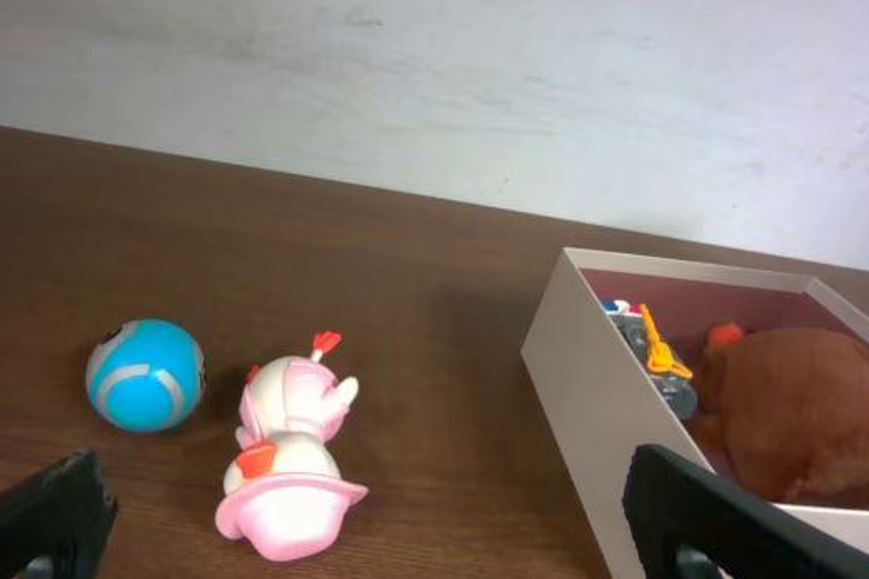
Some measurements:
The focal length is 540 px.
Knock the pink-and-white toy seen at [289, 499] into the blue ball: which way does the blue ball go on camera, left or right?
Left

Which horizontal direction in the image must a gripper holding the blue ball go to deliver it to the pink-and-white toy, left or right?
Right

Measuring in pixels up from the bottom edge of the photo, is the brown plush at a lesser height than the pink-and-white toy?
No

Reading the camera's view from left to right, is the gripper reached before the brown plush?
Yes

